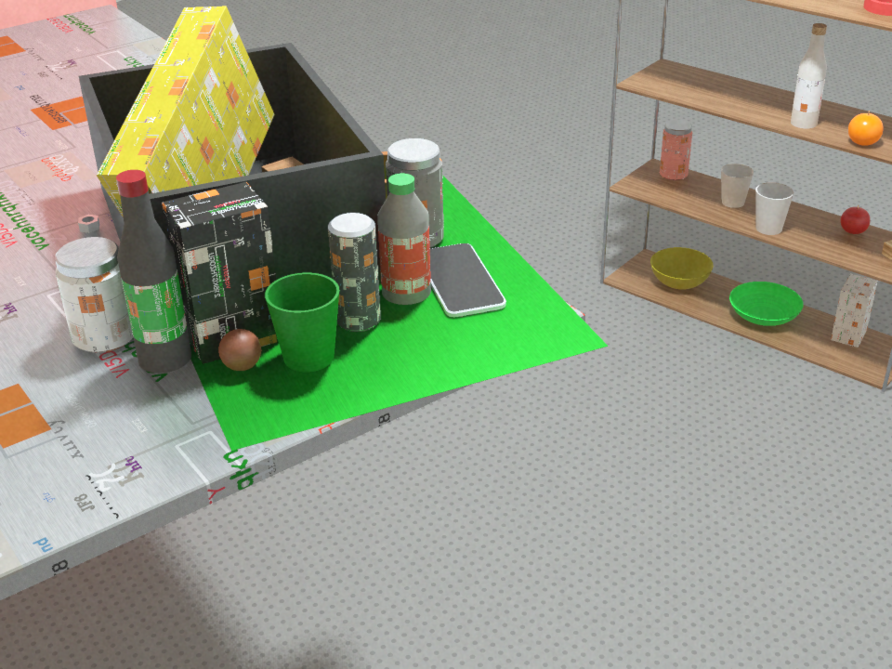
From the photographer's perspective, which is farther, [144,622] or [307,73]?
[144,622]

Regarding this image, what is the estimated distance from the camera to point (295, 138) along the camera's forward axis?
176.6cm

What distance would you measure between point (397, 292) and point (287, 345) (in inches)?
7.10

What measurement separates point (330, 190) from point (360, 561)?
1.18 meters

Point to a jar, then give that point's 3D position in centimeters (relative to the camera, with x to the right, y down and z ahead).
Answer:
(93,295), at (-39.2, -4.4, 131.7)

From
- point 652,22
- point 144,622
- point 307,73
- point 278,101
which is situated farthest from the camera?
point 652,22

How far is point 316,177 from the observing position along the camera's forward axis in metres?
1.38

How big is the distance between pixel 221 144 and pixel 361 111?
9.134 feet

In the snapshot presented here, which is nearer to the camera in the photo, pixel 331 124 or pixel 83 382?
pixel 83 382

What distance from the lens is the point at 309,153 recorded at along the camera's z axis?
1697 millimetres

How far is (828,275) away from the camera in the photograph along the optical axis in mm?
3263

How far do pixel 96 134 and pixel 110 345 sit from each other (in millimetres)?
332

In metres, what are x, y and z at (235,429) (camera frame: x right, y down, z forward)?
(-0.221, 0.100, 1.246)

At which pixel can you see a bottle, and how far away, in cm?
[150,282], 126.5 cm

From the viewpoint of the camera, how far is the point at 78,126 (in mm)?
1887

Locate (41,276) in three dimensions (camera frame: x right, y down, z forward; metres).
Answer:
(-0.516, -0.074, 1.510)

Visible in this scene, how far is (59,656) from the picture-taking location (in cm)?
221.0

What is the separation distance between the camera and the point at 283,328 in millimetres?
1291

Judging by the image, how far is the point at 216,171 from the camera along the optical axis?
1.49m
